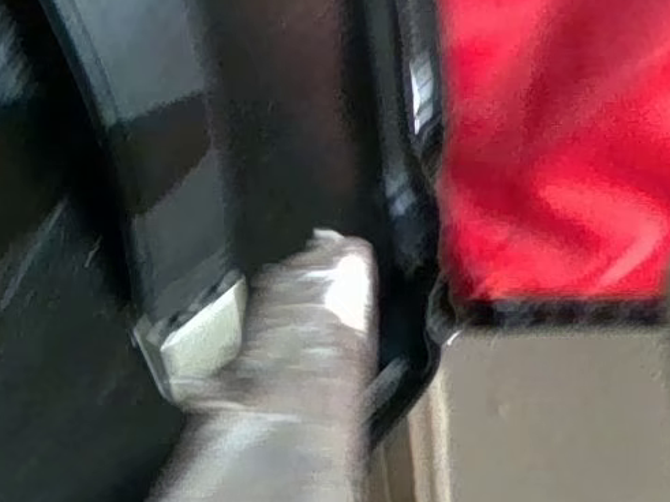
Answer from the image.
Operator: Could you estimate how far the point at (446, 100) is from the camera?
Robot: ~0.285m
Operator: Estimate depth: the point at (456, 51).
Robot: ~0.275m
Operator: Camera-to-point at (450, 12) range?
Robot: ~0.268m
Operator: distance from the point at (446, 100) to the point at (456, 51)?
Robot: ~0.017m
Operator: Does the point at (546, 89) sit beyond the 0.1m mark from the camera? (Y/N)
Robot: Y
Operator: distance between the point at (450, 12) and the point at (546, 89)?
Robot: ~0.037m
